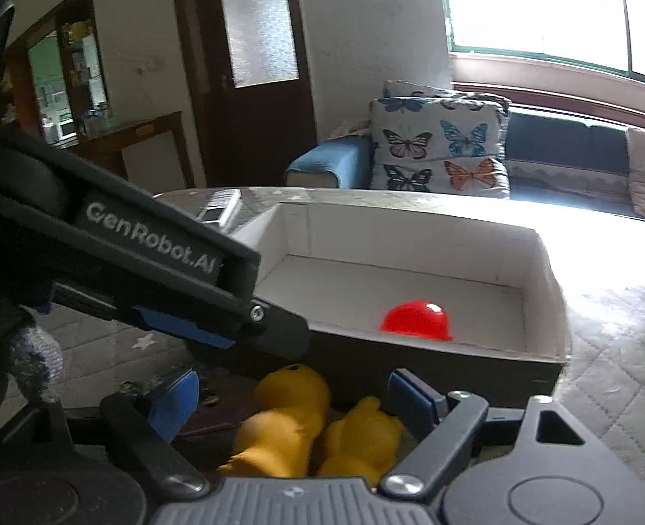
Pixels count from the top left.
**Question:** Is the surface at <308, 4> farther from the camera than the surface at <282, 127>, or is it the other way around?
**Answer:** the surface at <282, 127>

**Question:** I want to know how far the surface at <160, 124> is from the camera. A rough figure will do. Say it as you would aloud.
**Answer:** seven feet

**Question:** is the surface at <91, 110> closer than 3.4 feet to the camera
(yes/no)
**Answer:** no

